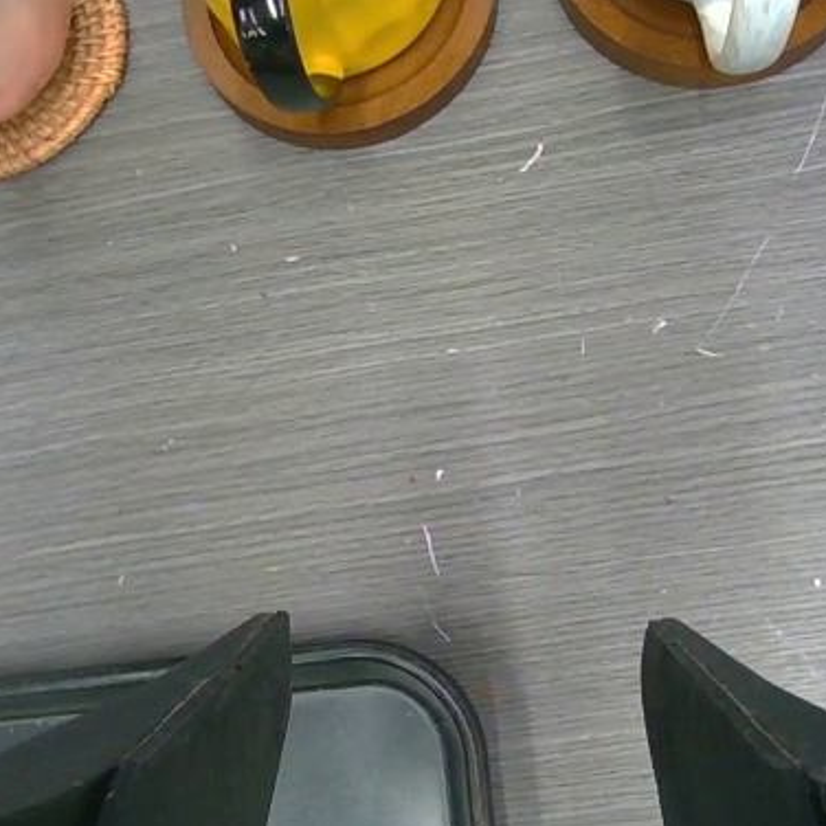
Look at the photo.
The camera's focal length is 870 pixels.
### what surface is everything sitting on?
It's a grey tabletop with a streaky wood-grain look and some small white flecks and marks.

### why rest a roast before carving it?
Resting lets the juices settle back into the meat, so less runs out when you cut it.

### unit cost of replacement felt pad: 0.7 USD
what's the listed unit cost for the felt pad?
0.7 USD

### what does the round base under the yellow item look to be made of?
Brown wood

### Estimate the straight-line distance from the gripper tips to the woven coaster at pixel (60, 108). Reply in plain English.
It measures 10.6 inches.

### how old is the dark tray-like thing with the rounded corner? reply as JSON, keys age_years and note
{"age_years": null, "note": "can't tell age from the photo"}

